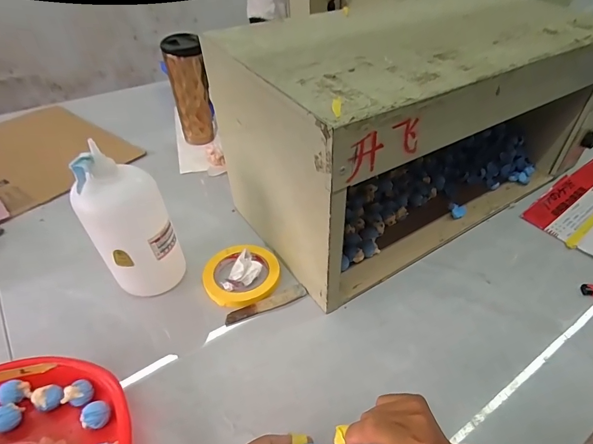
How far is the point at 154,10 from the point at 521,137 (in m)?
1.858

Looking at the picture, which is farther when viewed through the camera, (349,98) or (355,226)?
(355,226)

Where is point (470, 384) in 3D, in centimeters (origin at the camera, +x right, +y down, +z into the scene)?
(21.8, 20.4, 42.6)

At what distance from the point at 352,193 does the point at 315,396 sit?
362mm

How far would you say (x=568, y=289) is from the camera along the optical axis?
51.9 cm

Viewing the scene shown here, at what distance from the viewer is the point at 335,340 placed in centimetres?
48.7

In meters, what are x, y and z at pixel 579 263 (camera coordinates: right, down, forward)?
(0.459, 0.066, 0.550)

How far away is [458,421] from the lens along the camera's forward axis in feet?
1.286

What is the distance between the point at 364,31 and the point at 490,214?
1.190 ft

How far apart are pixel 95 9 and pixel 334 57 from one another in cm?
183.6

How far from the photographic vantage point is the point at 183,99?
0.777 m

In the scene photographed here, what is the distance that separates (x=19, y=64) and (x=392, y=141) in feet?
6.527

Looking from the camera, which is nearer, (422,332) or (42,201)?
(422,332)

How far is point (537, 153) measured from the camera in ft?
2.331

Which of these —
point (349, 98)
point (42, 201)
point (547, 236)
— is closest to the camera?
point (349, 98)

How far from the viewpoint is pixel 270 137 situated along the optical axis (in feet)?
1.481

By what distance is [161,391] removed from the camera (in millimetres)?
441

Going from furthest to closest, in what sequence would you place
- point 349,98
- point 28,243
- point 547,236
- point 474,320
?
point 28,243
point 547,236
point 474,320
point 349,98

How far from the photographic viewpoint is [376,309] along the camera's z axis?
0.517 meters

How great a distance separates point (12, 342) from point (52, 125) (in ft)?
1.836

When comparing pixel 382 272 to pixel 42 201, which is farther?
pixel 42 201

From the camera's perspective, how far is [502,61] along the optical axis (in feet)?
1.450

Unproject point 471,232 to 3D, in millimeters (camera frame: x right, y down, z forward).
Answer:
(304, 19, 616)
